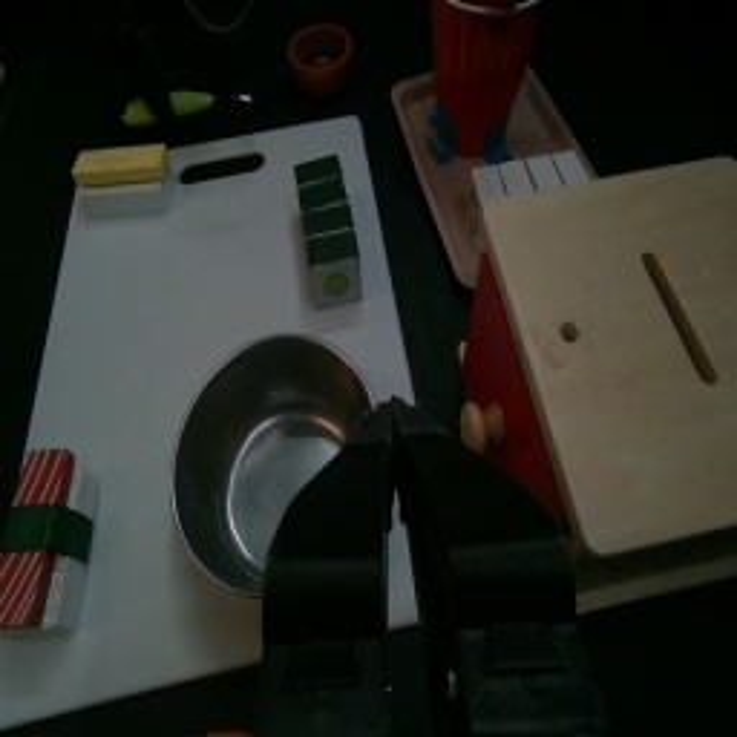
closer one? the point at <142, 122> / the metal bowl at <274, 462>
the metal bowl at <274, 462>
What margin of depth does the point at <300, 277> have over the wooden box at <620, 318>?
16.1 cm
what depth is the point at <447, 473> at
9.7 cm
Which of the point at <67, 588> and the point at <102, 128> is the camera farther from?
the point at <102, 128>
